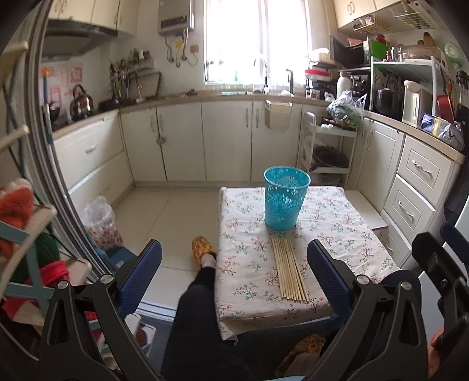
Prompt: If the teal plastic basket at (x=280, y=208) marks the destination, how far should the flowered cloth at (x=248, y=300) travel left/right, up/down and forward/back as the camera sees it? Round it.
Response: right by 10 centimeters; up by 19 centimeters; forward by 15 centimeters

Prompt: Would the teal plastic basket at (x=280, y=208) turn out narrow enough for fingers spreading to 4.4 centimeters?
Response: no

